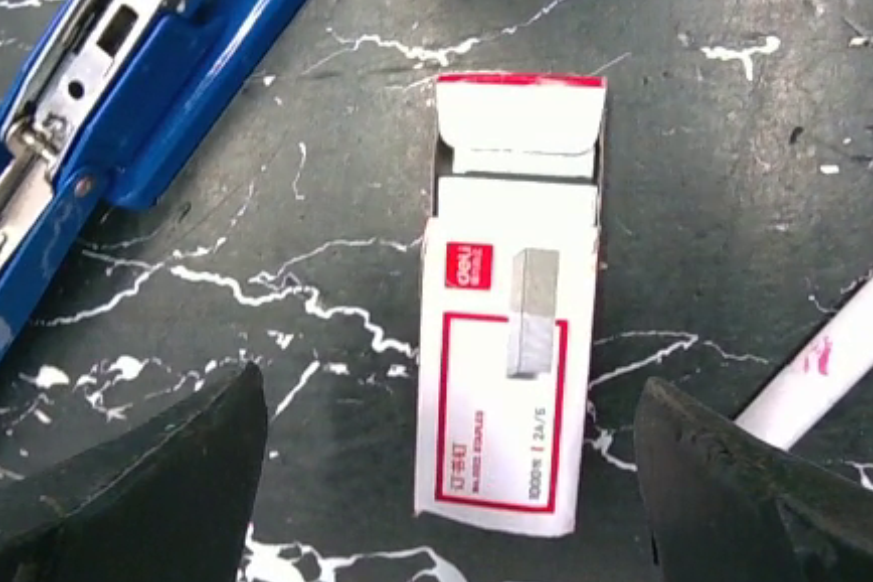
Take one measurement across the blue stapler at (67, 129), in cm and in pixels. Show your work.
Physical span ≈ 3.8 cm
Endpoints: (13, 88), (158, 197)
Span in pixels = √((158 − 13)² + (197 − 88)²) = 181 px
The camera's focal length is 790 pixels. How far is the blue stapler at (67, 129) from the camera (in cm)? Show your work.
Distance from the camera = focal length × physical span / span in pixels = 790 × 3.8 / 181 = 16.6 cm
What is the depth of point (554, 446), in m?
0.170
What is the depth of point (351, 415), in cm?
19.3
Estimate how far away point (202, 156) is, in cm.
18.9
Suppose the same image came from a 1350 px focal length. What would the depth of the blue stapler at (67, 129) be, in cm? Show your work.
Distance from the camera = focal length × physical span / span in pixels = 1350 × 3.8 / 181 = 28.3 cm
